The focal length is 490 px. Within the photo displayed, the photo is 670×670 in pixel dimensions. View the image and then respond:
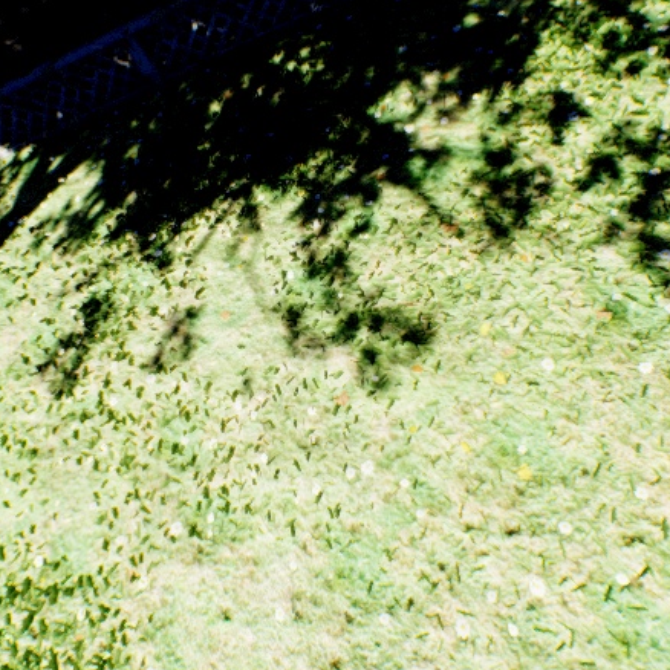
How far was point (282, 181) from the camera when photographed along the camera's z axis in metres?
5.57

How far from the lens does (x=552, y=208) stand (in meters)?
4.54

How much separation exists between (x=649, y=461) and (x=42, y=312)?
247 inches

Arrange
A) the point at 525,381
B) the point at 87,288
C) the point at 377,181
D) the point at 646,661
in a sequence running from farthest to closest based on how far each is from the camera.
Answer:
1. the point at 87,288
2. the point at 377,181
3. the point at 525,381
4. the point at 646,661

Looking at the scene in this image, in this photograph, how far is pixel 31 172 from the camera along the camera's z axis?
7149 mm

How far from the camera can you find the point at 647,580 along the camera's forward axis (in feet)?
11.3

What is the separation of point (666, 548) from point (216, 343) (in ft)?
12.6

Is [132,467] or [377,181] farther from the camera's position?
[377,181]

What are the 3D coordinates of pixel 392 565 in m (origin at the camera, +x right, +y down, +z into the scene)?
(0.39, 1.65, 3.80)

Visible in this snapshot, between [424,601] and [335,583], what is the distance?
64cm

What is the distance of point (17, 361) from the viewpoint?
557 cm

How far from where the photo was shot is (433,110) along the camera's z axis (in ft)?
17.9

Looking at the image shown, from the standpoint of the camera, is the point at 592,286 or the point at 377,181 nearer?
the point at 592,286

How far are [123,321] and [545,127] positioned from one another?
4.95m

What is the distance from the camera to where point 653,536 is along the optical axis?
11.5 ft

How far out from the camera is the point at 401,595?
12.2ft

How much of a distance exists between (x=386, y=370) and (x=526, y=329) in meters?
1.19

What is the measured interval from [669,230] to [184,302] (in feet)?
14.9

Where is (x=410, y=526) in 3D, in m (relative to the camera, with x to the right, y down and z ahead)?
(0.54, 1.40, 3.87)

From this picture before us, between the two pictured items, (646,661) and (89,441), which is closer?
(646,661)

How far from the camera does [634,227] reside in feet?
14.3

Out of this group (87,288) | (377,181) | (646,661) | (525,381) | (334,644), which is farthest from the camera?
(87,288)

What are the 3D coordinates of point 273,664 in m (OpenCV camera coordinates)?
(-0.47, 2.34, 3.74)
